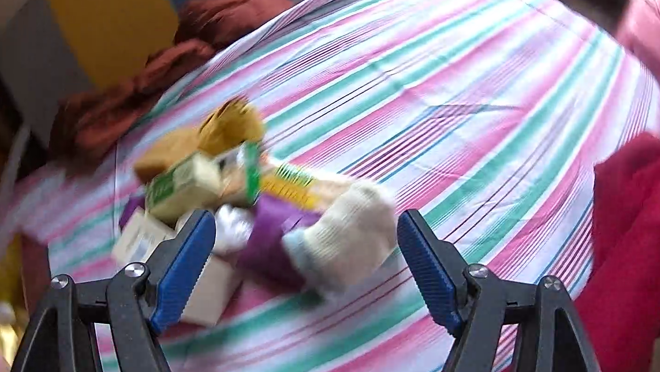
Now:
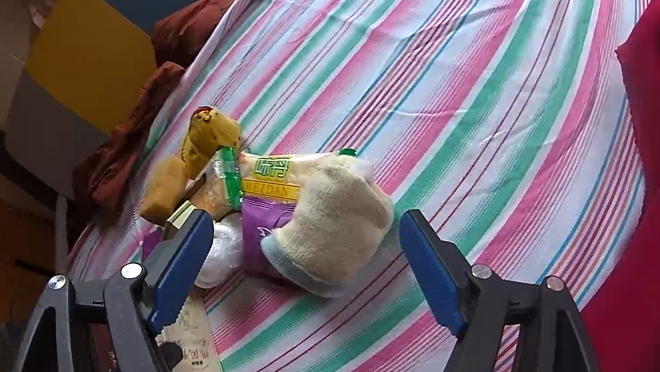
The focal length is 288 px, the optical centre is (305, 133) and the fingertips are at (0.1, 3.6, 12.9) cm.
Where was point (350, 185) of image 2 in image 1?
[380, 207]
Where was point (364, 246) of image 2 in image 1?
[374, 259]
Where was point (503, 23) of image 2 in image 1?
[513, 120]
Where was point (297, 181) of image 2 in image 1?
[317, 194]
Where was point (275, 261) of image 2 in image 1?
[295, 256]
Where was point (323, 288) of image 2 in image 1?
[328, 289]
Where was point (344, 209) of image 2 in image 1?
[371, 225]
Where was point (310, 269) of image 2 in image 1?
[328, 269]
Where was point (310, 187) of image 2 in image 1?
[346, 200]
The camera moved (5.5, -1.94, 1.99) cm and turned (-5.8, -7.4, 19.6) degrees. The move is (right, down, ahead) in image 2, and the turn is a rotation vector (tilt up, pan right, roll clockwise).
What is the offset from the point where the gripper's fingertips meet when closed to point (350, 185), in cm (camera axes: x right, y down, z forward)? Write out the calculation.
In image 1: (380, 207)
Lens distortion: small
Corrected for the turn = (380, 207) rotated by (5.8, 7.4, -19.6) degrees = (436, 143)
Shift in x = 436 - 350 = 86 px
Pixels from centre = 436 - 305 = 131 px
Depth = (focal length * move right - pixels from centre * move ahead) / shift = (288 * 5.5 - 131 * 1.99) / 86 = (1584 - 260.69) / 86 = 1323.31 / 86 = 15.4 cm
Right of the camera = (x - centre x) * depth / focal length = (350 - 305) * 15.4 / 288 = 2.4 cm
Down from the camera = (y - centre y) * depth / focal length = (185 - 133) * 15.4 / 288 = 2.8 cm
Offset = (right, down, depth) - fingertips = (2.4, 2.8, 15.4) - (0.1, 3.6, 12.9) = (2.3, -0.8, 2.5) cm
Would closing now pinch that exact spot? no
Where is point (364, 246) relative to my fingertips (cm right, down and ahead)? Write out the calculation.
In image 1: (374, 259)
Lens distortion: too large to triangulate
Depth by eye ≈ 14.3 cm
Right of the camera ≈ 3.1 cm
Down from the camera ≈ 6.0 cm
Offset = (right, down, depth) - fingertips = (3.1, 6.0, 14.3) - (0.1, 3.6, 12.9) = (3.0, 2.4, 1.4) cm
Would closing now pinch that exact spot? no
